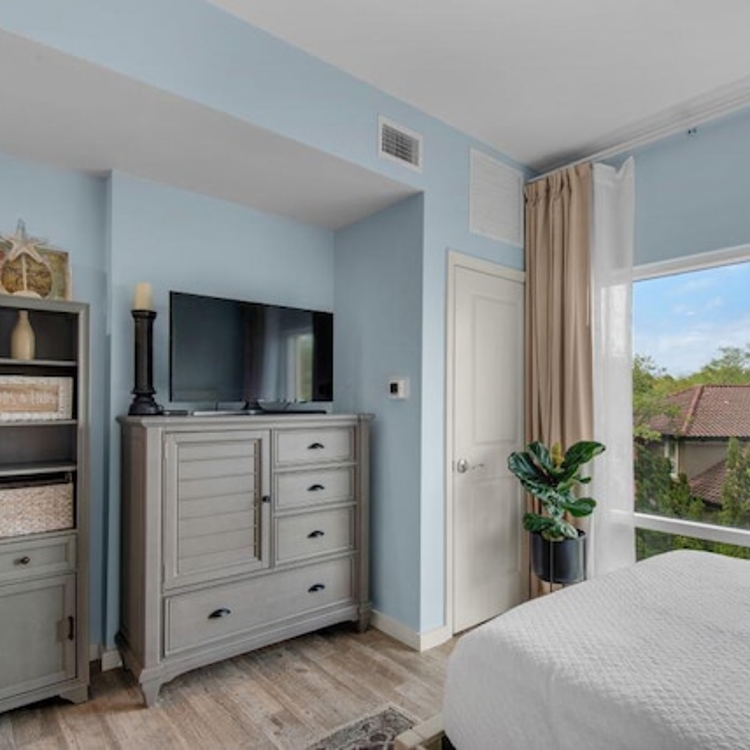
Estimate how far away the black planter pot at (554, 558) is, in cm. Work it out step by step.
Opposite edges: (530, 557), (585, 557)
True size ≈ 29.0 cm
Size in pixels = 585 - 530 = 55 px
Focal length ≈ 520 px
Depth = focal length · true size / size in pixels = 520 · 29.0 / 55 = 274.2 cm
